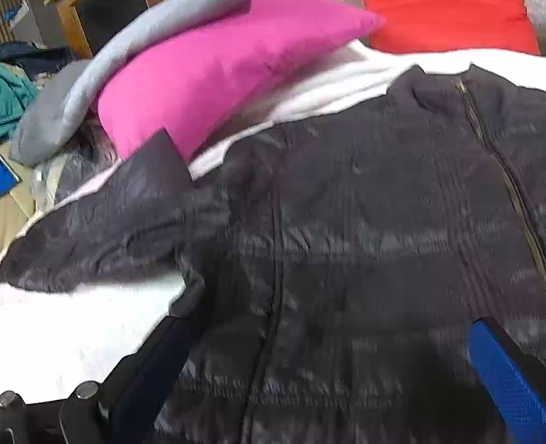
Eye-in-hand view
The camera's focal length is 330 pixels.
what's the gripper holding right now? it doesn't look like it's holding anything.
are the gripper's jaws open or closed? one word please open
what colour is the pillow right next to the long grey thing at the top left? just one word pink
ok so the pink pillow located at (x=219, y=66) and the black quilted jacket located at (x=407, y=243), which one is further away from the camera in this shot pink pillow
Give me the range from the camera to the white-covered bed located at (x=58, y=339). Report lengths in cm. Just the number. 25.4
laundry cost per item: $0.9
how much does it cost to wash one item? it costs $0.9 per item.
